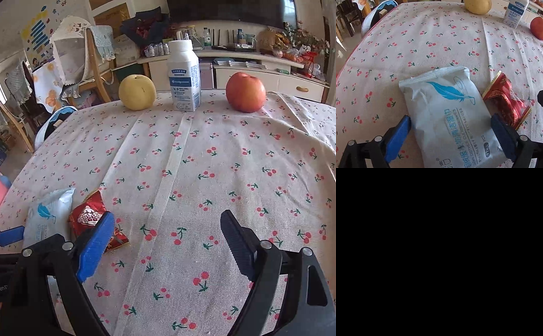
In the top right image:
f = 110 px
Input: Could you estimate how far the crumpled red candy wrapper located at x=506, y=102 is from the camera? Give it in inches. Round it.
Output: Somewhere near 4 in.
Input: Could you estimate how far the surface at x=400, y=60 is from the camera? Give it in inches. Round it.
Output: Somewhere near 7 in.
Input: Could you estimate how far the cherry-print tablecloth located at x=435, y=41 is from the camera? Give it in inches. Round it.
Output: Somewhere near 8 in.
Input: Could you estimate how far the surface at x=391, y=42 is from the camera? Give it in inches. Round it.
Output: Somewhere near 8 in.
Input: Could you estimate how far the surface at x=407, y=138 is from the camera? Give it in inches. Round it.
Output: Somewhere near 5 in.
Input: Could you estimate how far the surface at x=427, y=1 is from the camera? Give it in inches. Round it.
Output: Somewhere near 45 in.
